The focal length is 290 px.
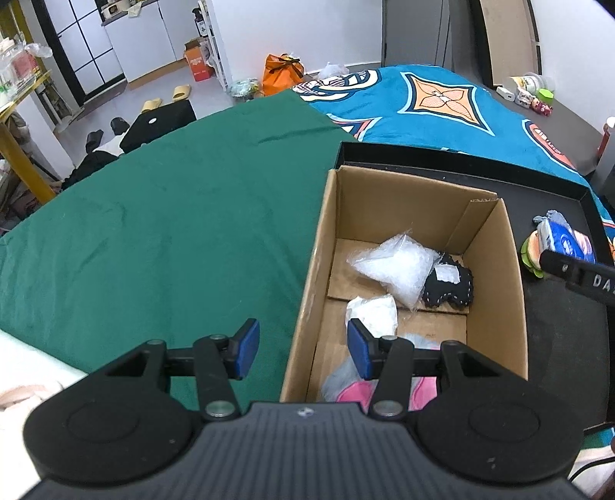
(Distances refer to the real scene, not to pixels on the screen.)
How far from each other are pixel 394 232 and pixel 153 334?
278mm

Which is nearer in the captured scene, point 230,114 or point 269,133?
point 269,133

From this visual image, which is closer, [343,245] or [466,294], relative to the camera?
[466,294]

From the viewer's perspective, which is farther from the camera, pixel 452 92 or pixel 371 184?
pixel 452 92

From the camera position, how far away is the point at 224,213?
1.180 ft

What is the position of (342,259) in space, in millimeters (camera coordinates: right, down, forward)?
(38, 3, 279)

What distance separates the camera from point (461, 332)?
9.14 inches

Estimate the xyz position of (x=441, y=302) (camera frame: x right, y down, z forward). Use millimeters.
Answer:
(122, 41, 232)

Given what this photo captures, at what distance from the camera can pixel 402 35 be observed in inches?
44.00

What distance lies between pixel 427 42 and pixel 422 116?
104.2 centimetres

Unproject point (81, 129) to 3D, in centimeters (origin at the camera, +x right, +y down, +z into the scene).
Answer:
(-190.0, -108.6, 170.7)

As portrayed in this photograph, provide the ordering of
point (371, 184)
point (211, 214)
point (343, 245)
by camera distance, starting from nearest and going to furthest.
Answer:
point (371, 184), point (343, 245), point (211, 214)

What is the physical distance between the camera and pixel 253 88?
116.5 centimetres

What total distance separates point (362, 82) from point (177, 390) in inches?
23.81

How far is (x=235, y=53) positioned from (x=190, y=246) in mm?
1261

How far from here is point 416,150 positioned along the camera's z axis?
0.334 metres

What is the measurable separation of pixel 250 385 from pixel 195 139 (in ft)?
1.388

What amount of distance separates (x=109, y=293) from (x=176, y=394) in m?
0.176

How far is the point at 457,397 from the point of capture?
5.8cm

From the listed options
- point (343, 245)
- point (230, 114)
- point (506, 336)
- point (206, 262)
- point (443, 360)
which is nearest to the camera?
point (443, 360)

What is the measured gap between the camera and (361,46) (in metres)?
1.279

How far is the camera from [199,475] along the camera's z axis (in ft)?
0.125

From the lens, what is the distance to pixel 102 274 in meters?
0.335
